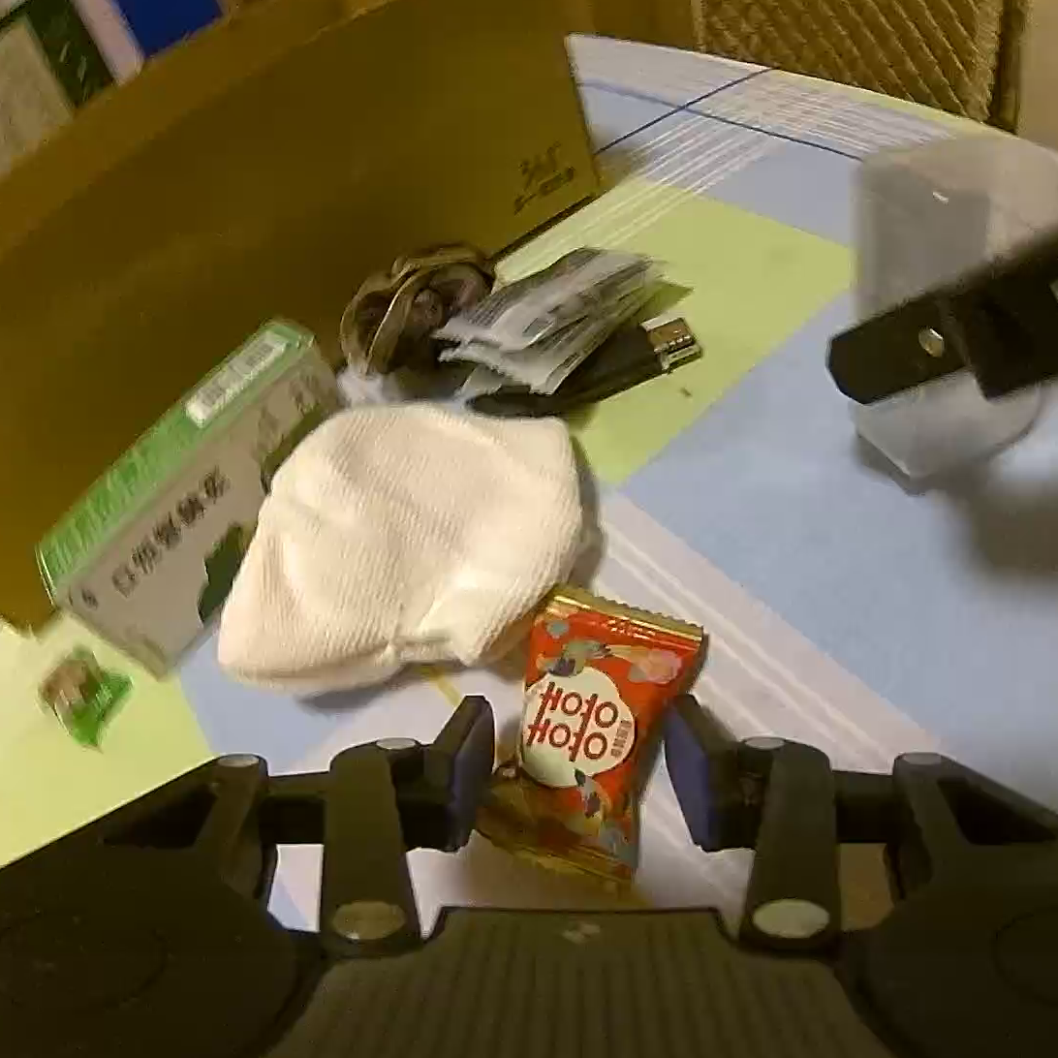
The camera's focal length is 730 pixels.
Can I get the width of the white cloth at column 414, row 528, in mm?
88 mm.
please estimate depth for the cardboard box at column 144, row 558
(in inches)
7.6 in.
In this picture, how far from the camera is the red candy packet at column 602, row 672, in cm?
15.4 cm.
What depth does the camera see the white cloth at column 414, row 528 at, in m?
0.180 m.
